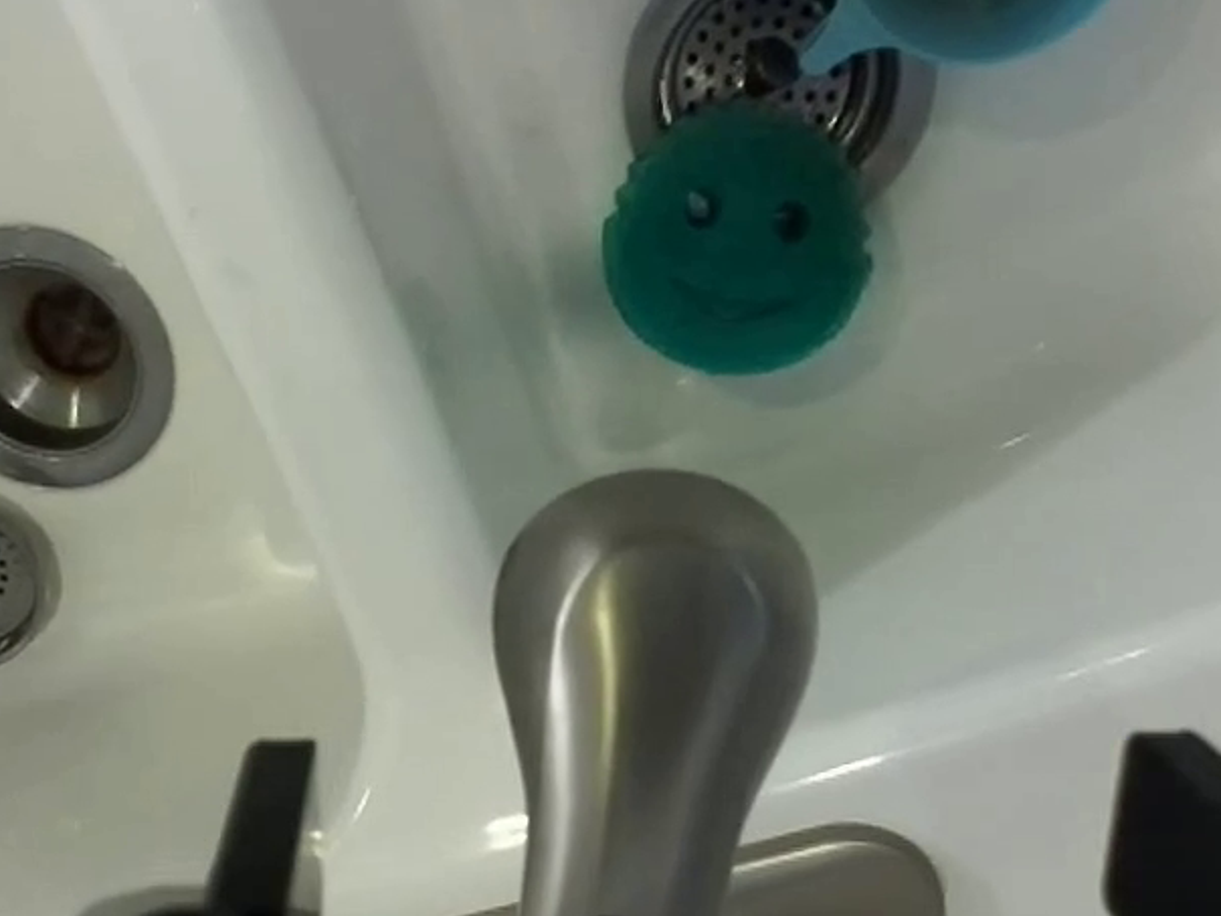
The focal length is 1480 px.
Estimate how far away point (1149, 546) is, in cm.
46.6
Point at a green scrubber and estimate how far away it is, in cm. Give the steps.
Pixel: (730, 233)
Endpoints: (680, 362), (800, 122)
Apparent size = √((800 - 680)² + (362 - 122)²) = 268 px
Actual size ≈ 9.5 cm
Depth = focal length · actual size / apparent size = 1480 · 9.5 / 268 = 52.5 cm
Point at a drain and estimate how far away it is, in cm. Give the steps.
Pixel: (39, 344)
Endpoints: (41, 227), (41, 484)
Apparent size = 484 - 227 = 257 px
Actual size ≈ 11.2 cm
Depth = focal length · actual size / apparent size = 1480 · 11.2 / 257 = 64.5 cm
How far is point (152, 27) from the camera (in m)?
0.40
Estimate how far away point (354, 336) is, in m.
0.43
